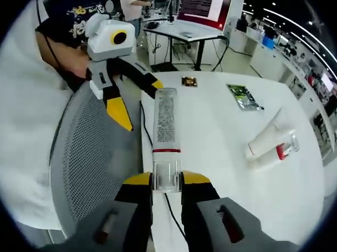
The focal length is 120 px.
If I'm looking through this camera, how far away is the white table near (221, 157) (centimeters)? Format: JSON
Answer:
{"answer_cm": 28.9}
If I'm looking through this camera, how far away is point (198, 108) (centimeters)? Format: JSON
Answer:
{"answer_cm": 37.5}
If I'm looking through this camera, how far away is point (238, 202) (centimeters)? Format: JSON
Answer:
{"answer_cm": 21.8}
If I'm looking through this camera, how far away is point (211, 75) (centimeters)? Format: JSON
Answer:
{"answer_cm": 48.9}
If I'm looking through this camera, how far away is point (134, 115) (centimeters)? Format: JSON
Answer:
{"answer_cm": 34.4}
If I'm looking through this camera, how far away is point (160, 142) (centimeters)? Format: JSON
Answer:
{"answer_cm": 11.5}
